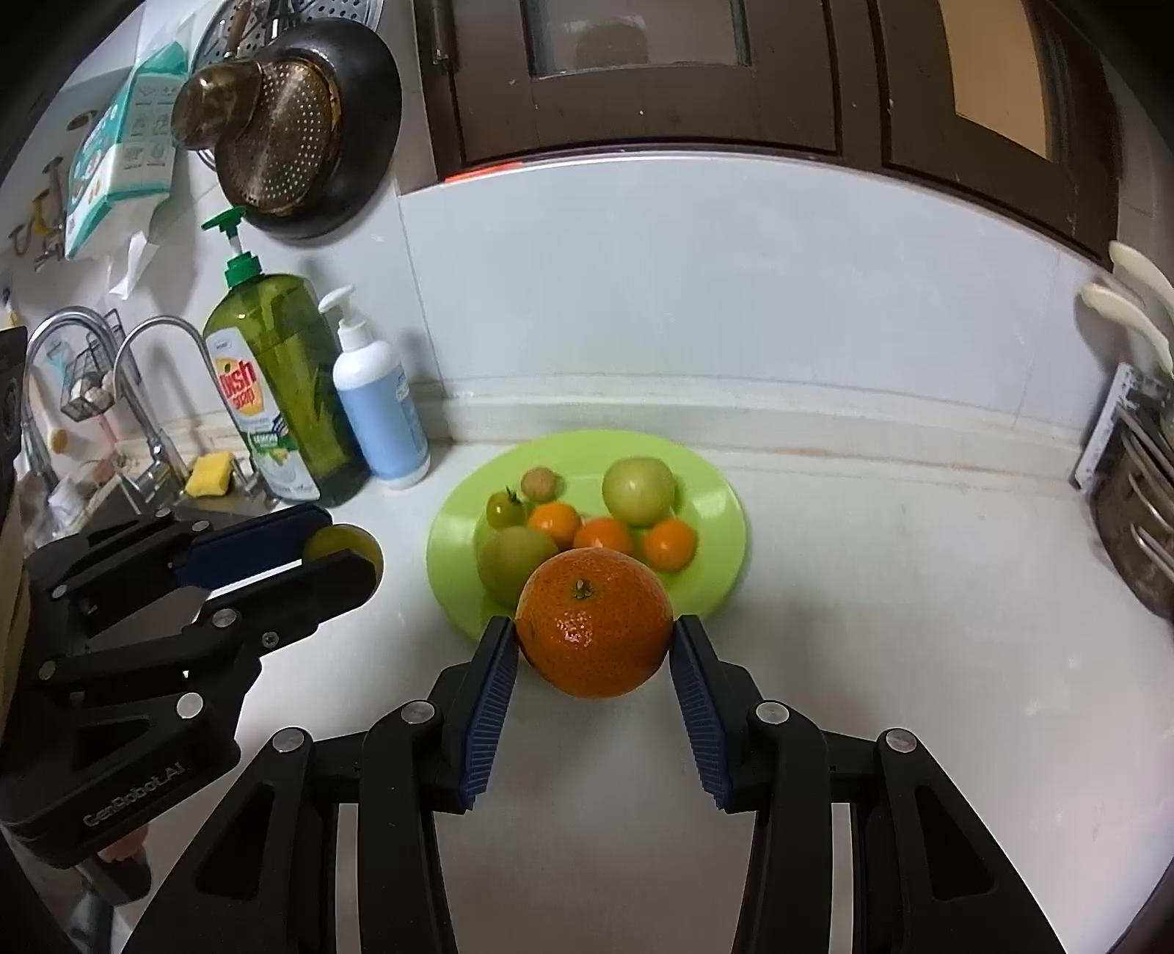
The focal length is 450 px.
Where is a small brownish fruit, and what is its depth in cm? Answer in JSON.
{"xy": [540, 483], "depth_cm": 33.4}
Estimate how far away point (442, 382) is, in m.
0.412
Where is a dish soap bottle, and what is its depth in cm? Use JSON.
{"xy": [290, 390], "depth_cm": 30.0}
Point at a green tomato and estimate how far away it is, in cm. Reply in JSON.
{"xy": [507, 508], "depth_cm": 31.5}
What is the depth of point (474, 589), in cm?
27.9
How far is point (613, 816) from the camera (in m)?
0.180
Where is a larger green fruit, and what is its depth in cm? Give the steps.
Location: (514, 562)
Edges: (485, 591), (535, 529)
Span in pixels = √((535 - 485)² + (591 - 529)²) = 80 px
True span ≈ 4.7 cm
Distance from the camera = focal length · true span / span in pixels = 450 · 4.7 / 80 = 26.4 cm
